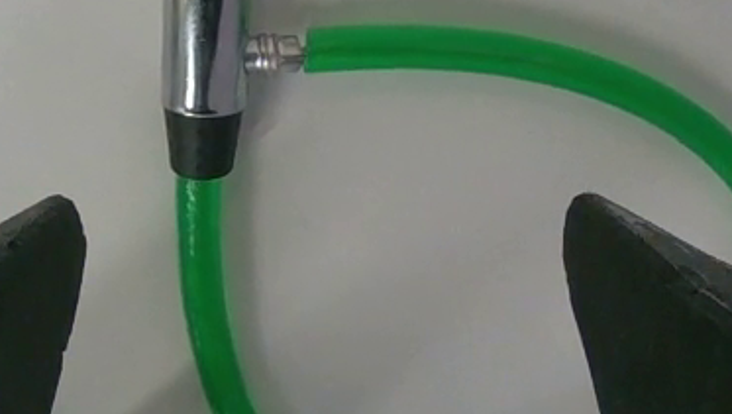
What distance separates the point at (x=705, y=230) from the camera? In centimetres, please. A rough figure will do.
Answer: ~27 centimetres
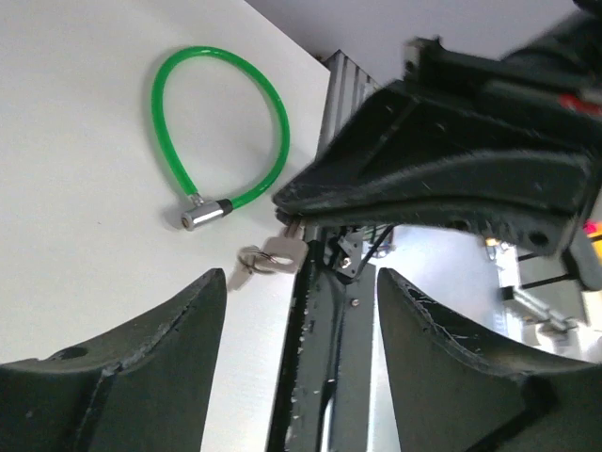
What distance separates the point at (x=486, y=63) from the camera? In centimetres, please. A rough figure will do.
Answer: ~17 centimetres
